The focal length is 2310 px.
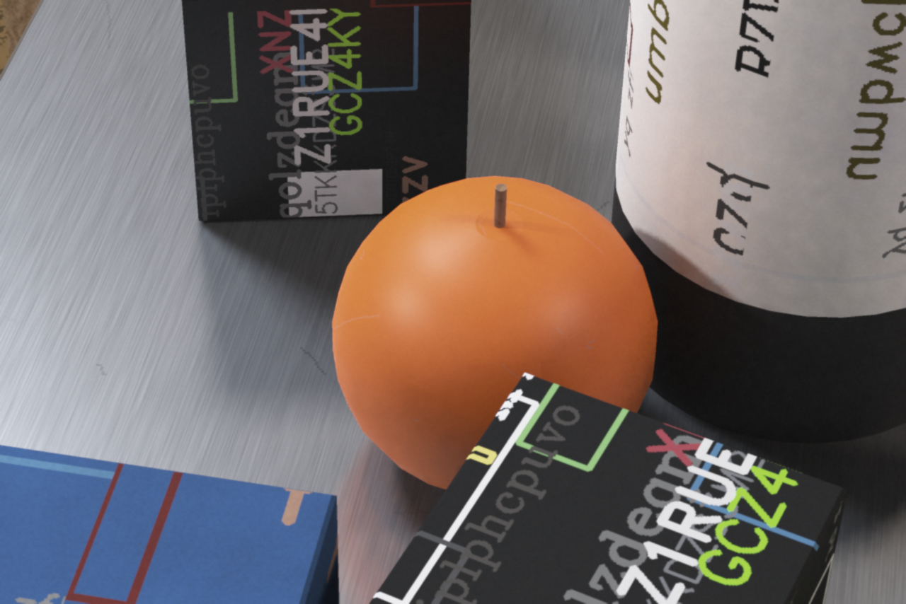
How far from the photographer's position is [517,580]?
39.5 cm

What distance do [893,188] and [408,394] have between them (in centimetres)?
10.8

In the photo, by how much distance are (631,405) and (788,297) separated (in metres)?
0.042

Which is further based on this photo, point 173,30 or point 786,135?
point 173,30

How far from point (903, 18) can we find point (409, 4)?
5.30 inches

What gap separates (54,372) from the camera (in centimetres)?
53.8

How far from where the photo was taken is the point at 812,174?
0.472 m

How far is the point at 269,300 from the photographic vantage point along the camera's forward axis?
0.557 meters

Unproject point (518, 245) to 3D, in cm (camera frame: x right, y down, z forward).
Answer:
(1.4, -1.2, 47.7)

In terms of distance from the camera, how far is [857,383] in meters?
0.514

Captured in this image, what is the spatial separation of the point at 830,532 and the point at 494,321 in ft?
0.297

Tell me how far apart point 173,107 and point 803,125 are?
0.676 feet

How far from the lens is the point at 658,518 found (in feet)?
1.331

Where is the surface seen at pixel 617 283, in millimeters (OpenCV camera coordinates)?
(34, -4, 482)

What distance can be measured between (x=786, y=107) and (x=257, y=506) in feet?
0.448

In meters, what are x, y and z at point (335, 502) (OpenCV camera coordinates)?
(-0.021, 0.036, 0.415)

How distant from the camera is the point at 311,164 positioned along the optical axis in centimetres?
56.7

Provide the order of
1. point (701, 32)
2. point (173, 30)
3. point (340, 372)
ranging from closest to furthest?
1. point (701, 32)
2. point (340, 372)
3. point (173, 30)

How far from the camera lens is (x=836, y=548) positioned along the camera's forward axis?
0.503 meters

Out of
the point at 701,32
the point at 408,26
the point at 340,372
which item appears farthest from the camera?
the point at 408,26

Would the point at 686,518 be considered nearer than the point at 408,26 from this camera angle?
Yes

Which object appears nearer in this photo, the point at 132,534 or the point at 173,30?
the point at 132,534

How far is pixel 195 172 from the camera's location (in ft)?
1.856
